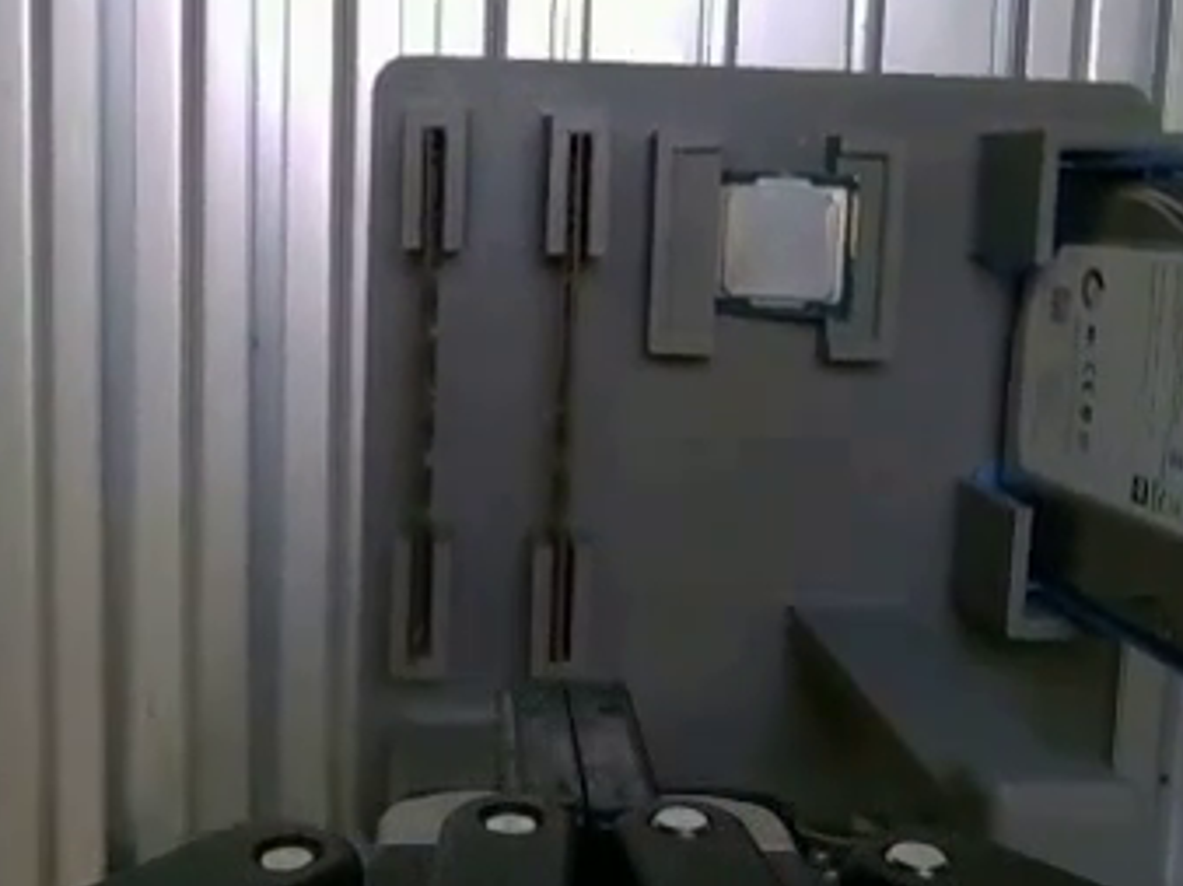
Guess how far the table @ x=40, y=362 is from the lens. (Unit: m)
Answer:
about 0.373 meters
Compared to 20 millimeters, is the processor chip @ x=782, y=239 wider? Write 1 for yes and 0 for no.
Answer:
1
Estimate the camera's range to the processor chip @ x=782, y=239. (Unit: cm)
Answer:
about 35.7 centimeters
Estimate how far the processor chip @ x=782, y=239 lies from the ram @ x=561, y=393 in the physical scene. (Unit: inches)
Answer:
about 2.7 inches
